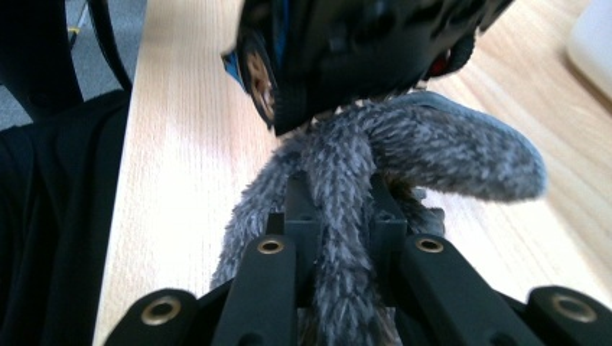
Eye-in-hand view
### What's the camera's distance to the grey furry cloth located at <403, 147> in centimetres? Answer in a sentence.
The grey furry cloth located at <403, 147> sits about 9.2cm away.

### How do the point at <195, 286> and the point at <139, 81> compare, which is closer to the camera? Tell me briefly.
Closer: the point at <195, 286>

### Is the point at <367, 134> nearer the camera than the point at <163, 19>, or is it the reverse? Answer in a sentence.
The point at <367, 134> sits closer.

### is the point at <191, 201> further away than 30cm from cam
no

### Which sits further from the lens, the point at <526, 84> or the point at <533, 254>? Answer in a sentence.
It would be the point at <526, 84>.

